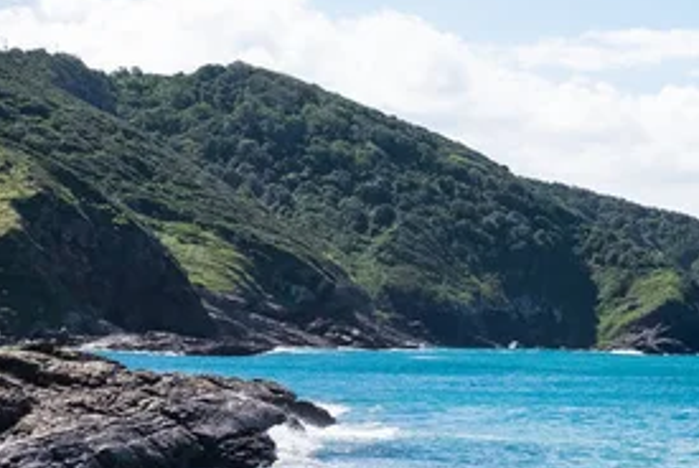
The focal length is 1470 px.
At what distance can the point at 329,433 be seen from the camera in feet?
207

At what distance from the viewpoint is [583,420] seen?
79.5 metres

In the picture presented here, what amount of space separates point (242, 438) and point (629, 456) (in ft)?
54.9

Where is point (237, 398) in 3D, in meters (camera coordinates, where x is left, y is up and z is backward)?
(4.30, -6.29, -56.50)

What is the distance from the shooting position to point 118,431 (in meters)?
43.3

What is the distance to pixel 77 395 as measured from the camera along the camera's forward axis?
154 feet

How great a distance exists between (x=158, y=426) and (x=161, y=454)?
204 cm

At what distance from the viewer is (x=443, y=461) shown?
176ft

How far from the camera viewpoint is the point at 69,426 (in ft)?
139

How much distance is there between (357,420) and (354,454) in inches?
693

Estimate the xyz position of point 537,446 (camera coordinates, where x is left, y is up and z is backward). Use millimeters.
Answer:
(-7853, -8876, -61953)

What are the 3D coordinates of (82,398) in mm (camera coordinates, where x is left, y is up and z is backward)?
(8484, -5214, -46645)

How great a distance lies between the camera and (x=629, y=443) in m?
65.3

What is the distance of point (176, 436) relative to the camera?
151 ft

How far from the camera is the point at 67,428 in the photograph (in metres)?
41.8

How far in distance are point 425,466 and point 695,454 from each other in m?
15.3
